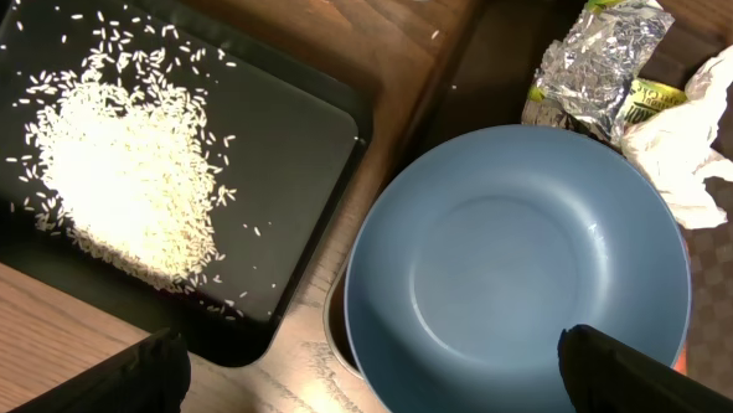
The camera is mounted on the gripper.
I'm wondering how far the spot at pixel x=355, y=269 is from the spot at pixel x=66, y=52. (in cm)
24.2 centimetres

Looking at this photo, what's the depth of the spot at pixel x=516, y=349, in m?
0.281 metres

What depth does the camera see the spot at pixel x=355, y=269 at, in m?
0.237 metres

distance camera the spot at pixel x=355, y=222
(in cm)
27.9 centimetres

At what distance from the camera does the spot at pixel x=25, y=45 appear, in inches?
10.6 inches

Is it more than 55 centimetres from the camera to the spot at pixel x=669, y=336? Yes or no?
no

